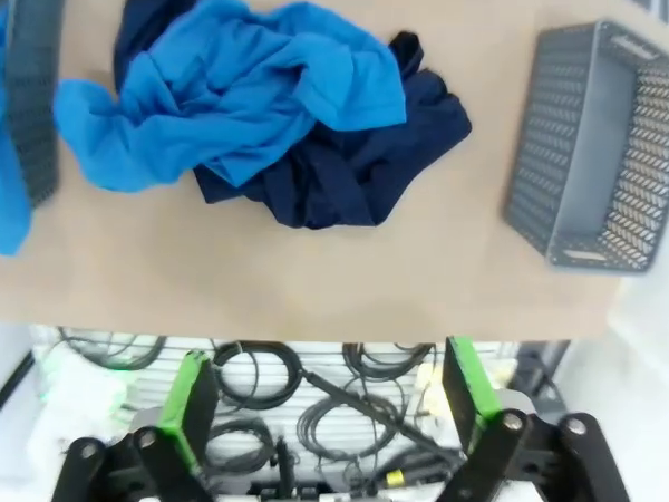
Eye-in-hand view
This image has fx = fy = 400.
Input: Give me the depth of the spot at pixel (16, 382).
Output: 41.1 in
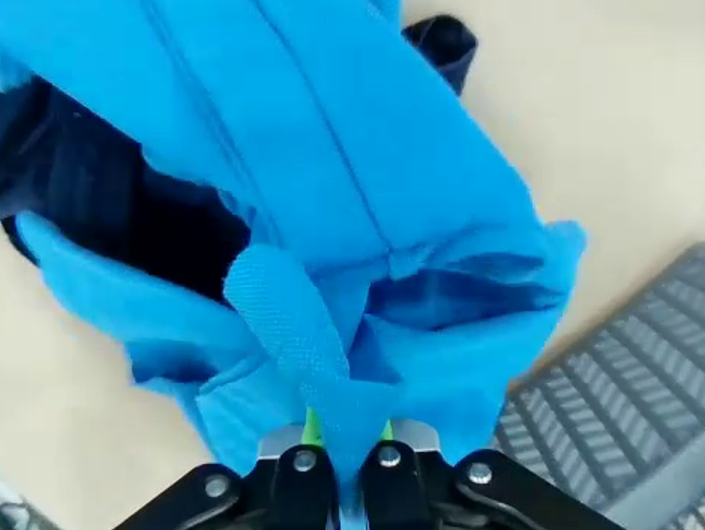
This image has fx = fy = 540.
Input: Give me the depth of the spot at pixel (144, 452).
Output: 12.6 in
